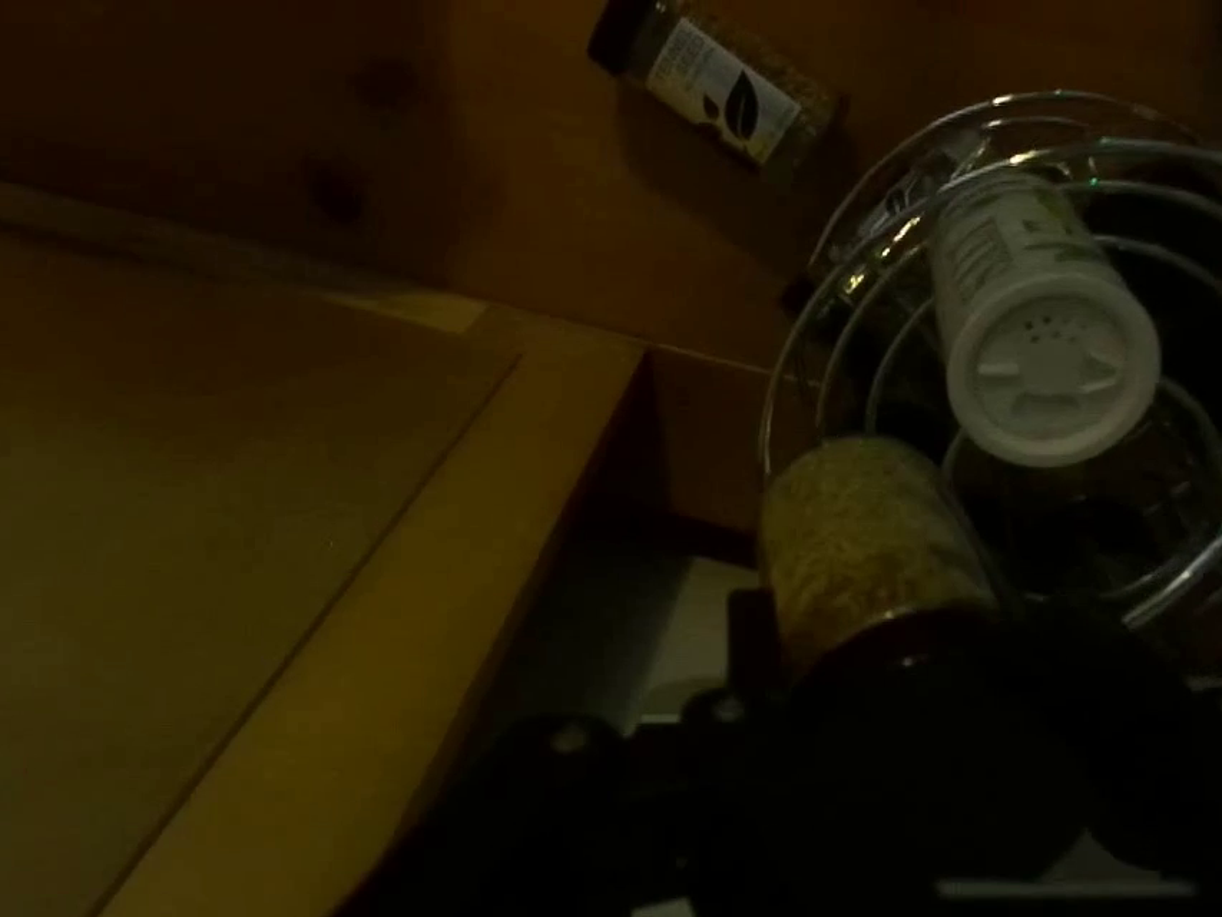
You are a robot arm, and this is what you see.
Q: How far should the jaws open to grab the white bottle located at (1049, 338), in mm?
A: That'd be about 38 mm.
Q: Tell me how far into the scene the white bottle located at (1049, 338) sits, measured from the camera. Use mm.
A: It's about 211 mm away.
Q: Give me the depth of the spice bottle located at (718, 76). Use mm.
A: Around 375 mm.
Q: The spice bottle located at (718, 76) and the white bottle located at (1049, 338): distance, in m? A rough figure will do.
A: Somewhere around 0.22 m.
